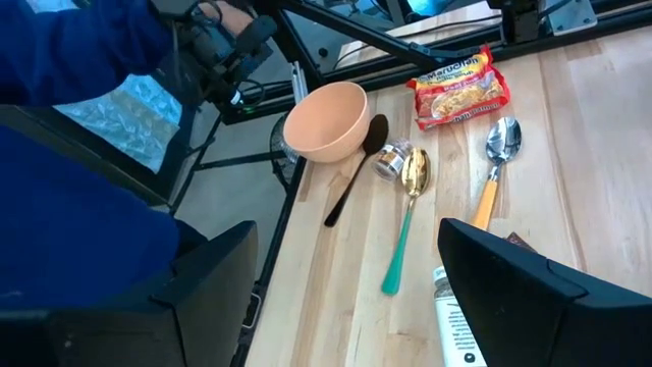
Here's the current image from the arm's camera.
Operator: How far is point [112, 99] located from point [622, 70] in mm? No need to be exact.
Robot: about 2484 mm
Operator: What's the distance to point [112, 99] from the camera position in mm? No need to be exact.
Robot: about 2133 mm
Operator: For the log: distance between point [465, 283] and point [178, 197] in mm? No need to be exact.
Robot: about 2486 mm
